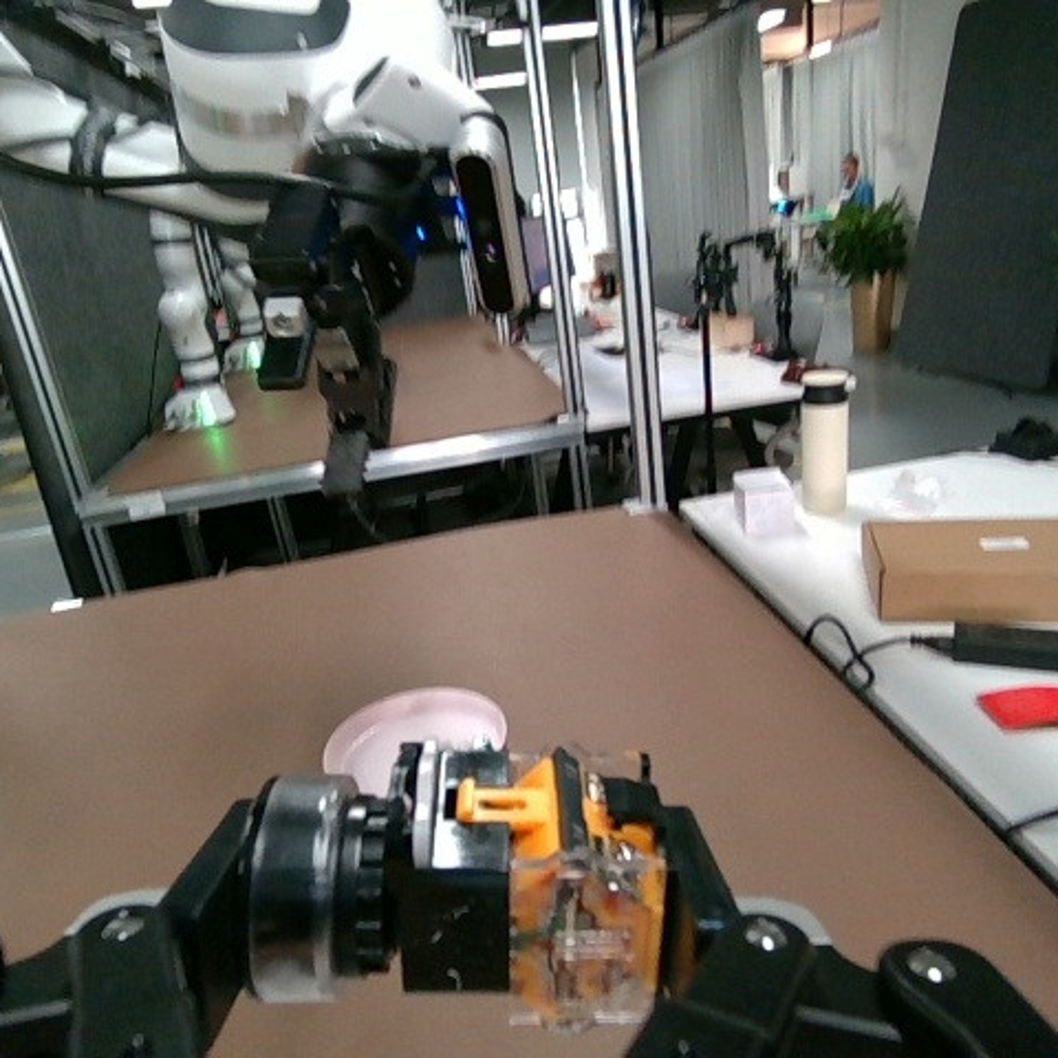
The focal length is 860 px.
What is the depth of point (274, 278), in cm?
44.5
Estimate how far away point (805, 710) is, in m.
0.853
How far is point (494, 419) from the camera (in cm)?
208.8
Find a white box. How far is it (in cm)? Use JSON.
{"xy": [765, 497], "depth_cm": 128.8}
